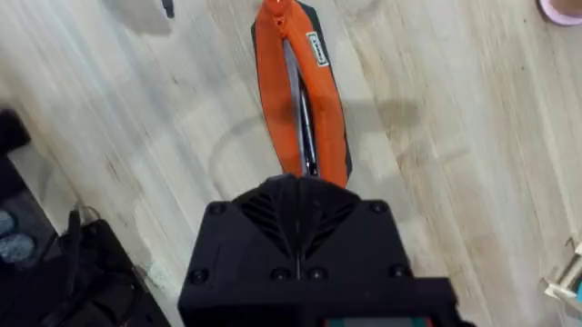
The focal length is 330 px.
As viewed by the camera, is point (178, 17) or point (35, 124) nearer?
point (178, 17)

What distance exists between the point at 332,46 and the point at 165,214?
30.3 cm

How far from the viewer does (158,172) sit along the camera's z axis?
42.7cm

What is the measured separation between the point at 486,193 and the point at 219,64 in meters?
0.375

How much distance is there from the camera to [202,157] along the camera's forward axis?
0.422 metres

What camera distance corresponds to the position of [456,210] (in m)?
0.438

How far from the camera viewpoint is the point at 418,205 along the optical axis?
43.6 centimetres

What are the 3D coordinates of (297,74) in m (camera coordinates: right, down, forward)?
(0.003, -0.077, 0.306)

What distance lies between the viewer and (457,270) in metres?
0.458

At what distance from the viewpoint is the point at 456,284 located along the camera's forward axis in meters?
0.464

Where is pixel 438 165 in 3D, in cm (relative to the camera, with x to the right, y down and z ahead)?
(18.3, 0.9, 42.4)

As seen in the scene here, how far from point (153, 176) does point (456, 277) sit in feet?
1.419

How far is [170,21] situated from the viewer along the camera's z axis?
0.385 m

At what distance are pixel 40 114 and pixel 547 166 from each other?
64.1cm

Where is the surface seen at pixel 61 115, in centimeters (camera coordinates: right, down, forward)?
(-28.9, -5.3, 41.1)

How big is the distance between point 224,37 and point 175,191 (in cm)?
20.3

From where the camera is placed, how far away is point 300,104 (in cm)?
31.0

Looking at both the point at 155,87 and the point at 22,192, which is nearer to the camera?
the point at 155,87

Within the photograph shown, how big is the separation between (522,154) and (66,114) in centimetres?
57.2

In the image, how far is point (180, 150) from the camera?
0.421 meters

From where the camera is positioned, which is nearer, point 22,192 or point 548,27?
point 548,27
